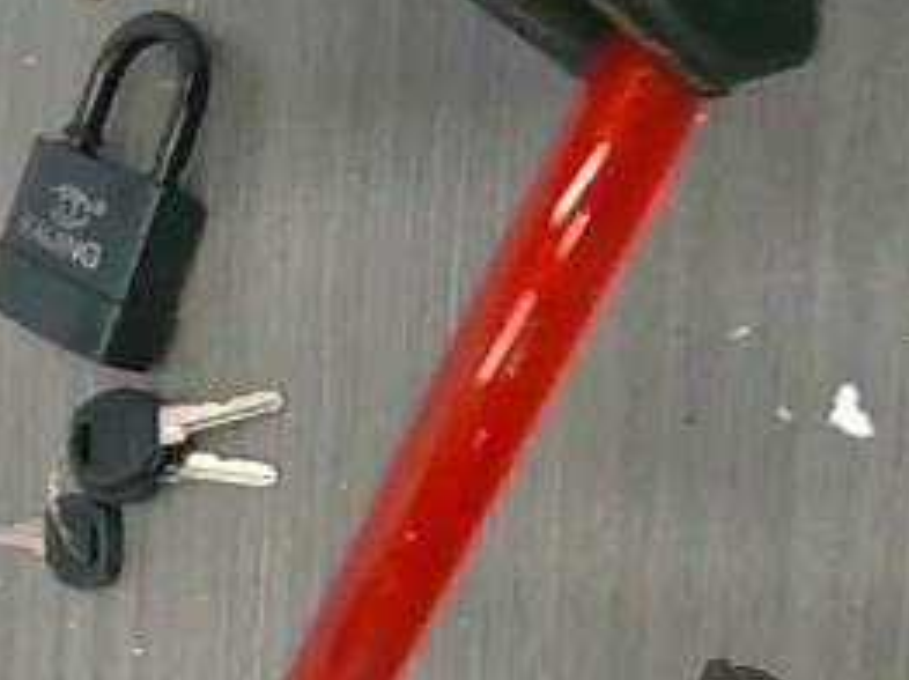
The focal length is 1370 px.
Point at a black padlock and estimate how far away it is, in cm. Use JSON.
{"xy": [91, 258], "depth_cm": 34.6}
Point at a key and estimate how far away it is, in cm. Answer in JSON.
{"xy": [130, 449], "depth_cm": 35.6}
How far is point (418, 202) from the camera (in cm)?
31.6
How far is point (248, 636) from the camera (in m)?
0.349
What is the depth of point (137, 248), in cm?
34.1
